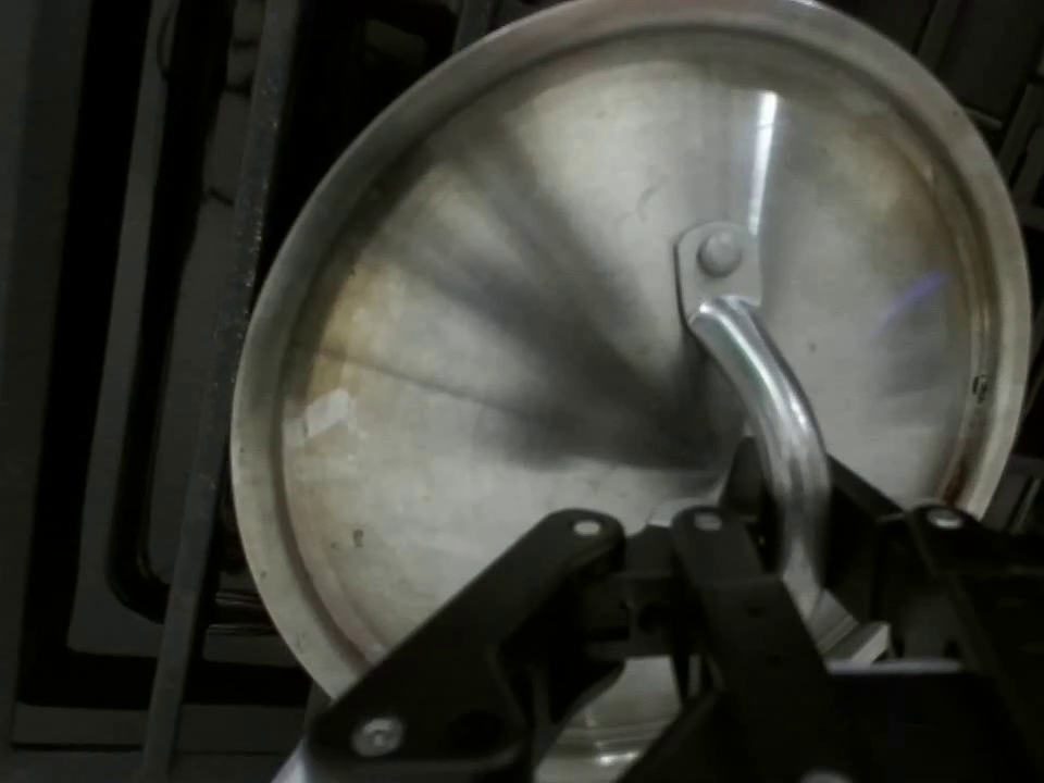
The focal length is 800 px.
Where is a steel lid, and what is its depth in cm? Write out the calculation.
Location: (451, 326)
Edges: (233, 411), (1006, 192)
Span in pixels = sqrt((1006 - 233)^2 + (411 - 192)^2) = 803 px
Actual span: about 18.0 cm
Depth = focal length * actual span / span in pixels = 800 * 18.0 / 803 = 17.9 cm
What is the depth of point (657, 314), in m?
0.170
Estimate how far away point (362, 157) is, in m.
0.150
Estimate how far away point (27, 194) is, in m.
0.217
